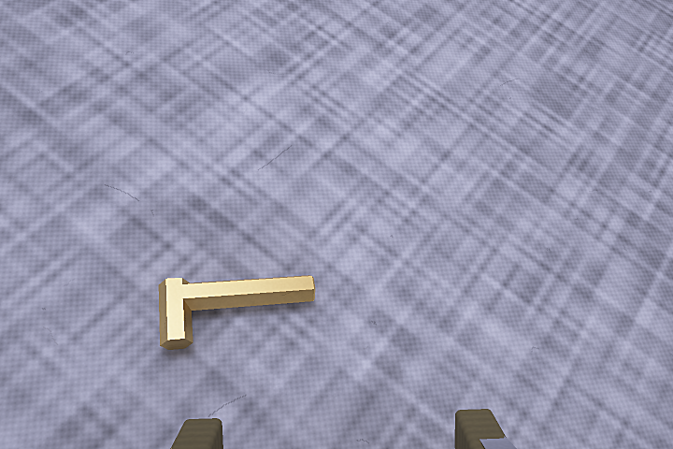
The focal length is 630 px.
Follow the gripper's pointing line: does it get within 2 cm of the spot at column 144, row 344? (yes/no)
no
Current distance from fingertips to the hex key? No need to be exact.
7 cm
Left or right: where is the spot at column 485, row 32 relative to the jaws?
right
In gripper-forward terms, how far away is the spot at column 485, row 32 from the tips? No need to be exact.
18 cm
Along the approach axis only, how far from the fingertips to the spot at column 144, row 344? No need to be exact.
6 cm
